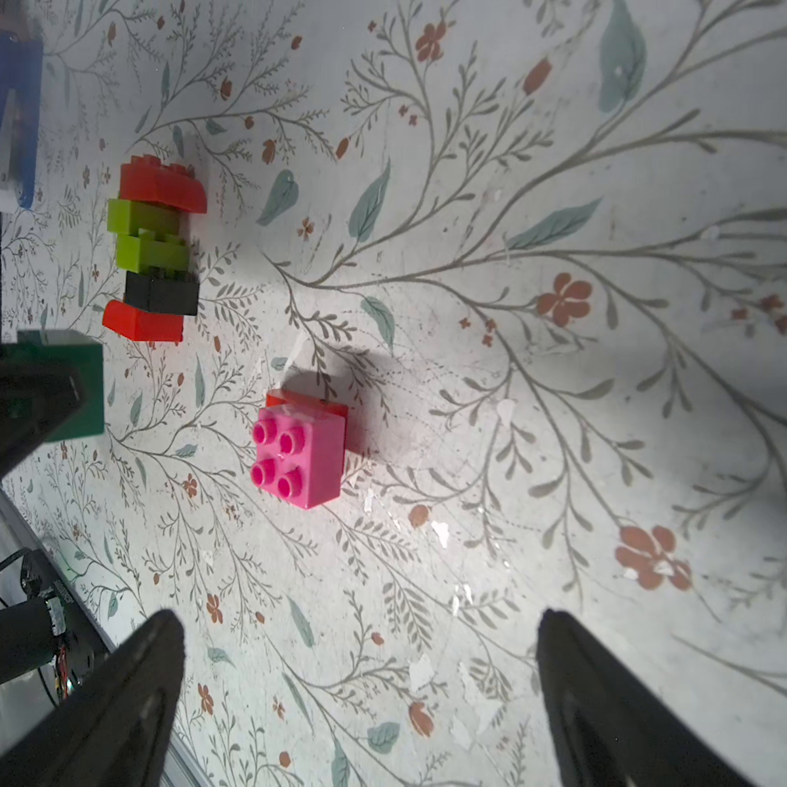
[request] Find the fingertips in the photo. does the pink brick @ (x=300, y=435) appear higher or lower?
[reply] higher
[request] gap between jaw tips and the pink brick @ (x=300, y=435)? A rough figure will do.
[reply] 0.08 meters
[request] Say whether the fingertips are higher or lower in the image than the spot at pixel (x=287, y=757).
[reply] higher
